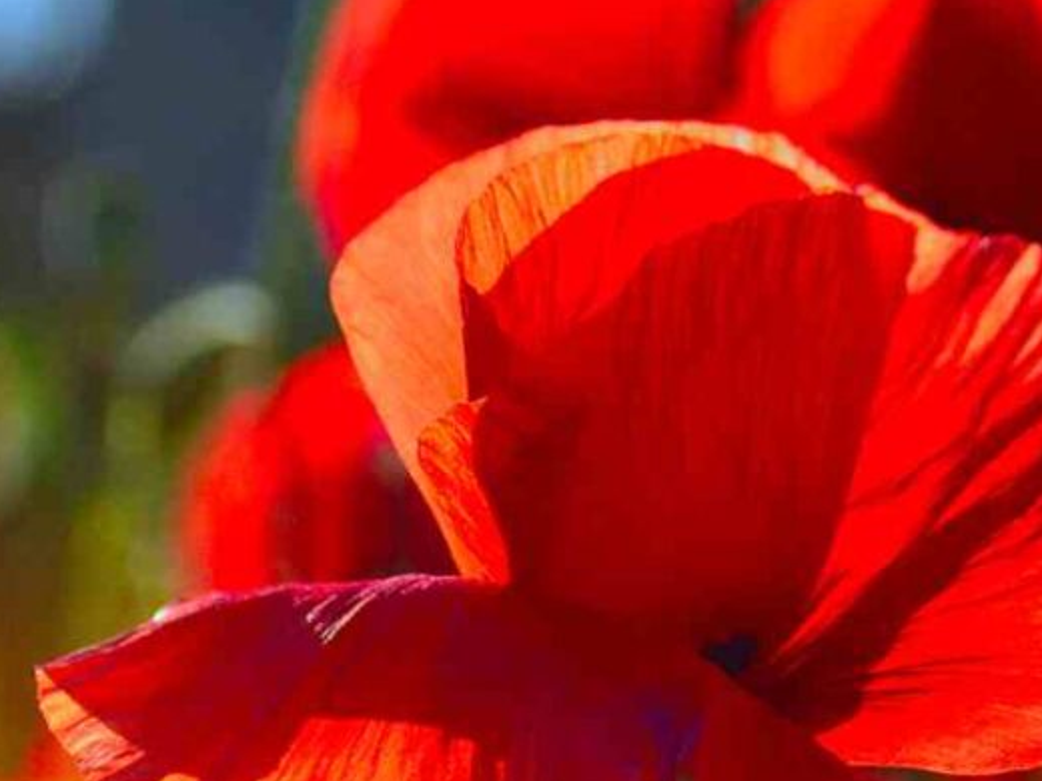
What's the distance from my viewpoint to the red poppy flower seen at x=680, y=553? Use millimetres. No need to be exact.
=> 340
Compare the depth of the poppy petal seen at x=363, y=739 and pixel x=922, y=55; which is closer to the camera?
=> poppy petal seen at x=363, y=739
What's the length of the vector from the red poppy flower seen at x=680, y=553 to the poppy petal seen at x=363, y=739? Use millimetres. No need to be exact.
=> 30
